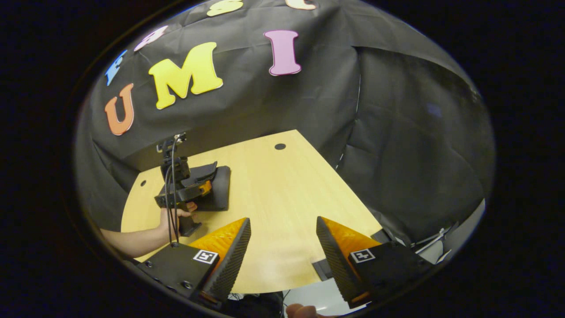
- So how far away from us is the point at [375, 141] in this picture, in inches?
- about 26.4in
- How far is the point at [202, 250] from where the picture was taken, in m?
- about 0.068m
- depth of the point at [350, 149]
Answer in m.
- about 0.861m
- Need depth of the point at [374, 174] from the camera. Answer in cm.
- about 76.9cm
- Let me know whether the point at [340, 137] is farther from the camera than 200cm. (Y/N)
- N
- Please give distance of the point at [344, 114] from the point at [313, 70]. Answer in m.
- about 0.318m
